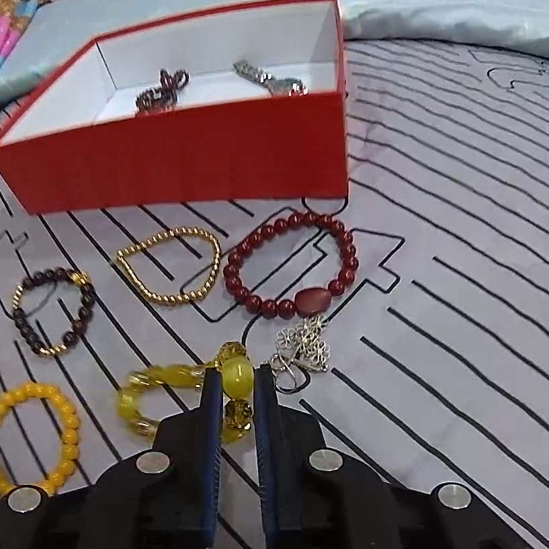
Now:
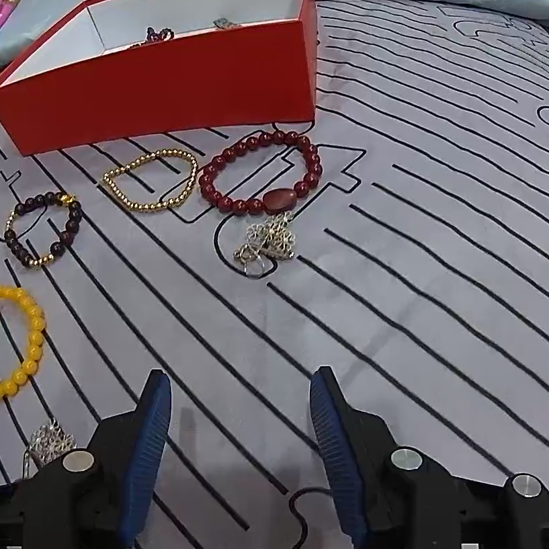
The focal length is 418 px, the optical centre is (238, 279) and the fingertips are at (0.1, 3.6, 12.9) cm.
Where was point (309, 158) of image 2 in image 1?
[344, 249]
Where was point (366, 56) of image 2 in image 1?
[399, 115]
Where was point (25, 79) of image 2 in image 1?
[29, 139]
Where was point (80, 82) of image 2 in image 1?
[91, 146]
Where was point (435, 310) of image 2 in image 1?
[472, 432]
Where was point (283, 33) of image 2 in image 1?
[321, 105]
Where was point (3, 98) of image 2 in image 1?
[5, 156]
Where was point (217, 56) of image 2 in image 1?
[247, 128]
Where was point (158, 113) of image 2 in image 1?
[177, 182]
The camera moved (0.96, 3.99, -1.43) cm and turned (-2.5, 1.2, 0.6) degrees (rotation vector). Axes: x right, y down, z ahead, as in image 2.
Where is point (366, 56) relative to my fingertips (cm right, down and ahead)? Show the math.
Same point in image 1: (399, 115)
Lens distortion: too large to triangulate
Estimated depth: about 26.6 cm
Right of the camera: about 9.4 cm
Down from the camera: about -16.4 cm
Offset = (right, down, depth) - fingertips = (9.4, -16.4, 26.6) - (0.1, 3.6, 12.9) = (9.3, -20.0, 13.7) cm
Between the fingers? no
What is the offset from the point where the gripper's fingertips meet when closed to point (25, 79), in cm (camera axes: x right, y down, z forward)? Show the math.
Same point in image 1: (29, 139)
Lens distortion: too large to triangulate
Estimated depth: about 22.5 cm
Right of the camera: about -14.0 cm
Down from the camera: about -13.1 cm
Offset = (right, down, depth) - fingertips = (-14.0, -13.1, 22.5) - (0.1, 3.6, 12.9) = (-14.1, -16.7, 9.6) cm
Between the fingers? no
